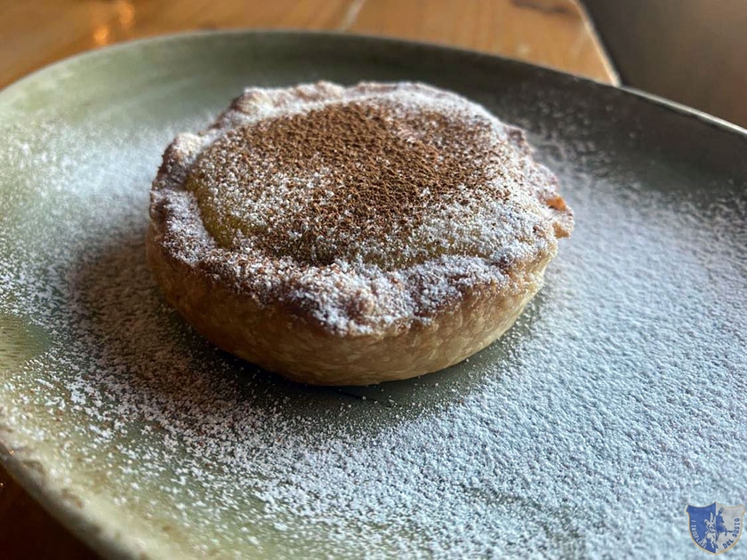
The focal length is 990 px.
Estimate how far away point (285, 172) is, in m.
0.203
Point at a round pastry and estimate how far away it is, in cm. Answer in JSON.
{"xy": [354, 228], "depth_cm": 19.0}
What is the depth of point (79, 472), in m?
0.163
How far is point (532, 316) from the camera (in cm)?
21.3
